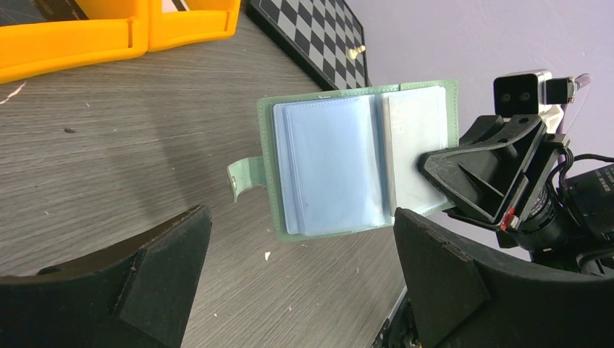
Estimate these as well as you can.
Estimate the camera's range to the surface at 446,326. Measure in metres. 0.094 m
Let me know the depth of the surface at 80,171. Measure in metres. 0.217 m
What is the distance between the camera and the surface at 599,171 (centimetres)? 28.2 cm
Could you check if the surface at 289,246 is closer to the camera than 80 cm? Yes
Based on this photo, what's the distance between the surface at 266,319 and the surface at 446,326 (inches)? 9.7 in
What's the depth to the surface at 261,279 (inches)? 12.4 in
